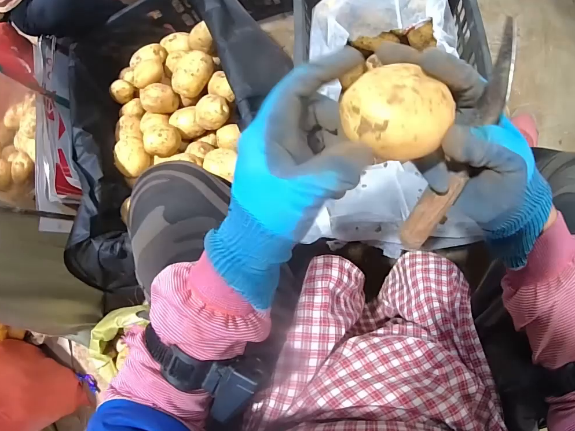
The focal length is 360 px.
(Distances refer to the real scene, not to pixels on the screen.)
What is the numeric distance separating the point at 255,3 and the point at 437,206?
755 millimetres

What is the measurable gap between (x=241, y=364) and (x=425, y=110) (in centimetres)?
24.1

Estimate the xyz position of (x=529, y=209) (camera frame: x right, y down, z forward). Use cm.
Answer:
(18.5, -0.2, 22.7)

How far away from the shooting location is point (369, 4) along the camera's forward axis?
1.846 ft

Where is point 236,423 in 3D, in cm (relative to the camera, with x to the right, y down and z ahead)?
(-5.6, 23.2, 34.5)

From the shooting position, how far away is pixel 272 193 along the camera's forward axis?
0.23 metres

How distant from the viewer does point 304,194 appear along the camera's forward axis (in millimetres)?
220

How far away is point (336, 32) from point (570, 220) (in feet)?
1.61

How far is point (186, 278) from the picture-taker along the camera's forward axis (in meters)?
0.28

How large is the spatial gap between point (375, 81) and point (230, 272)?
16.3cm

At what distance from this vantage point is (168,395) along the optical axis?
0.28 meters

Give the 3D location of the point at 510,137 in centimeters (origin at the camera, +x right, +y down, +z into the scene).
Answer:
(15.2, -5.2, 20.5)

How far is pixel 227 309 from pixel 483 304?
28.7cm

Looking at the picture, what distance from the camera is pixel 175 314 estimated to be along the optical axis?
0.922ft

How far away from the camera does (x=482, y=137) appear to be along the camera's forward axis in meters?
0.20

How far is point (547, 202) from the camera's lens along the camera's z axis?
0.735 feet

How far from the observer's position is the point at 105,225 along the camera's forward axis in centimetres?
55.9

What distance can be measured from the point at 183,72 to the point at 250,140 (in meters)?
0.48
